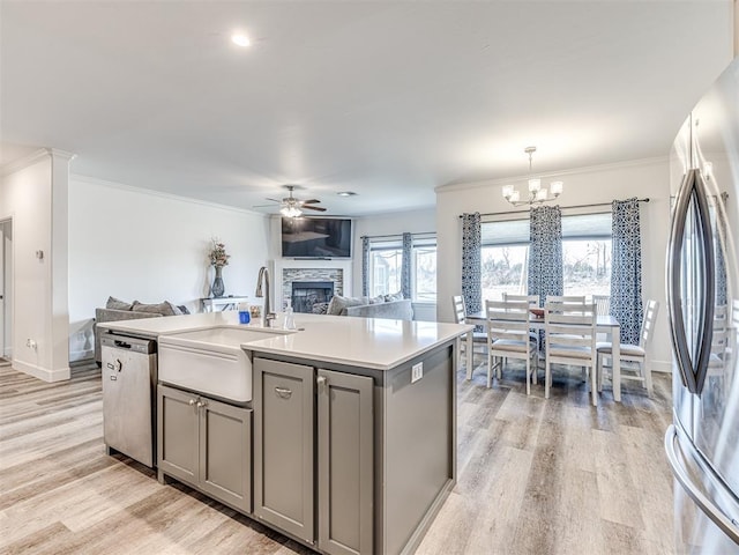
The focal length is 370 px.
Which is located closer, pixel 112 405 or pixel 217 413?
pixel 217 413

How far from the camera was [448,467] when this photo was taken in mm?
2150

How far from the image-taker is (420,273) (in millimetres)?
7766

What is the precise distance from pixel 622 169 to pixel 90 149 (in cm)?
627

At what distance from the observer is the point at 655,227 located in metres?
4.43

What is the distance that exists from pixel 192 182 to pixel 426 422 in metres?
5.08

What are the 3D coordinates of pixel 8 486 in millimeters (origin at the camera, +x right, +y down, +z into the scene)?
(-2133, 1232, 2160)

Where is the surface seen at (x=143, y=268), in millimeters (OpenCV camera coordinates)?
(-3645, -140, 5902)

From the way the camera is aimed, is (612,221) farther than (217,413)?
Yes

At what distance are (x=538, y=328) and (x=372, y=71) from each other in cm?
324

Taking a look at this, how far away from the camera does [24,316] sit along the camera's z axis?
462cm

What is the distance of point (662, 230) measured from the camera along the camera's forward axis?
14.4ft

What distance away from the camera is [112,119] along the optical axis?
325 centimetres

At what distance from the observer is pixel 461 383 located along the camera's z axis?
4164 mm

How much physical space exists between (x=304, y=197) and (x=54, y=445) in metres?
4.67

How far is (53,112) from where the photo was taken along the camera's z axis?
3.12 m

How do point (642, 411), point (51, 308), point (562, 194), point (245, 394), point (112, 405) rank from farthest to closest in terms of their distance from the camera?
point (562, 194)
point (51, 308)
point (642, 411)
point (112, 405)
point (245, 394)

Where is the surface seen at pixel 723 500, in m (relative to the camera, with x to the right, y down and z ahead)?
(0.87, 0.54, 0.89)

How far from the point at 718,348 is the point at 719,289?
0.15 m

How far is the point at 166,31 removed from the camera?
2.08m

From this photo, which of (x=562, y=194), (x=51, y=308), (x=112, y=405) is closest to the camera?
(x=112, y=405)

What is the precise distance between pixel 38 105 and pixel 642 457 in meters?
5.28

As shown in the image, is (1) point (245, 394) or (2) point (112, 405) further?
(2) point (112, 405)
